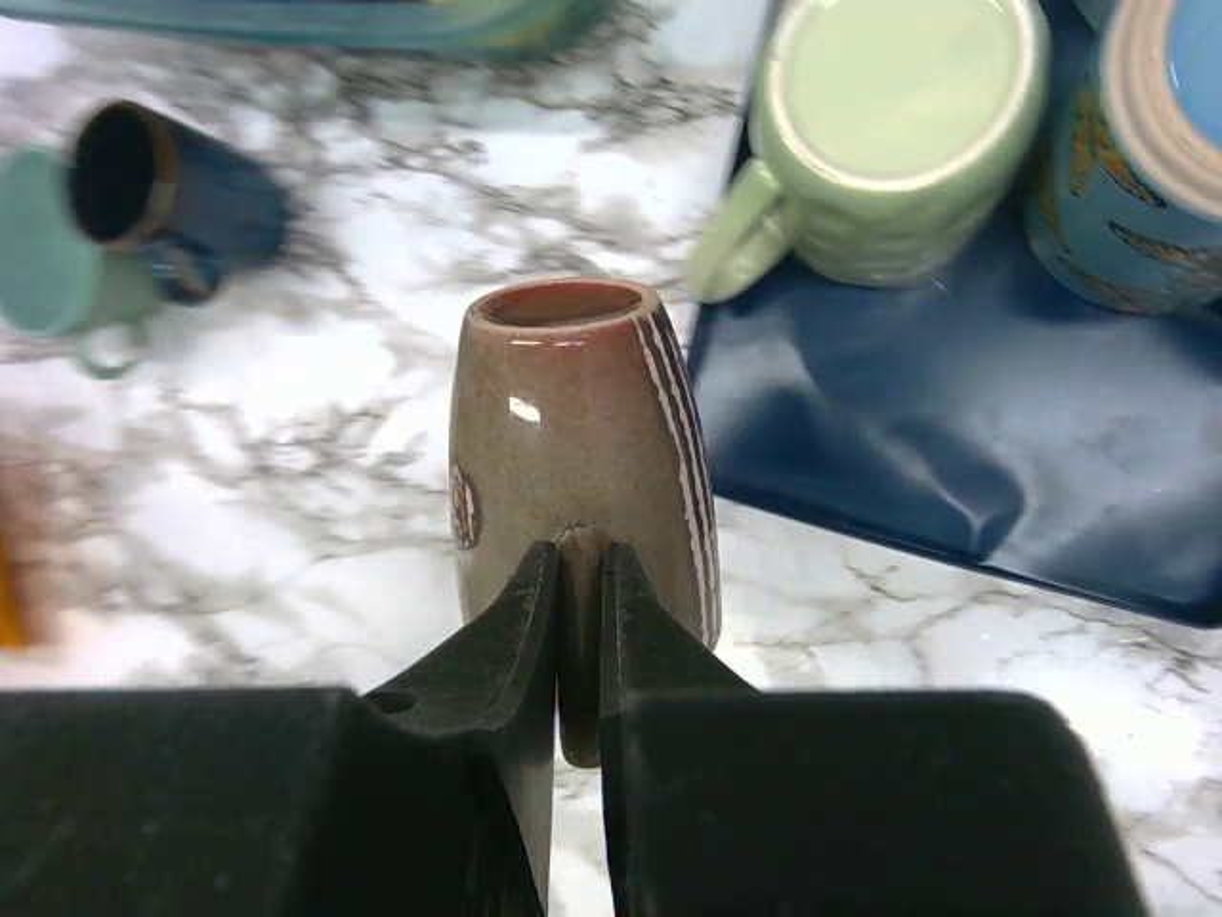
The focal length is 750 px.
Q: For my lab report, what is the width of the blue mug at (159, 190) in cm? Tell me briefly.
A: Something like 6.2 cm.
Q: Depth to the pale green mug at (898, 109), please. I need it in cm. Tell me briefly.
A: Somewhere near 20.9 cm.
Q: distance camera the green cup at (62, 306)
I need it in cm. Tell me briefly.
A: 39.4 cm from the camera.
